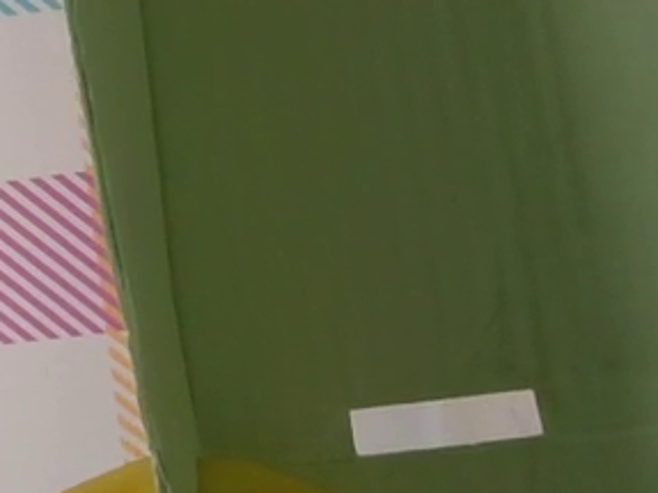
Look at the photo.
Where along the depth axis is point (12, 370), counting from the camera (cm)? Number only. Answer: 47.7
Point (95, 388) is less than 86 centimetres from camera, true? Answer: Yes
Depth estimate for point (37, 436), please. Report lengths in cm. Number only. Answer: 48.3
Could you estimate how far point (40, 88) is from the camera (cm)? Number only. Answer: 45.9
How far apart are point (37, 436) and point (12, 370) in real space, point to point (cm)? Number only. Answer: 3.9
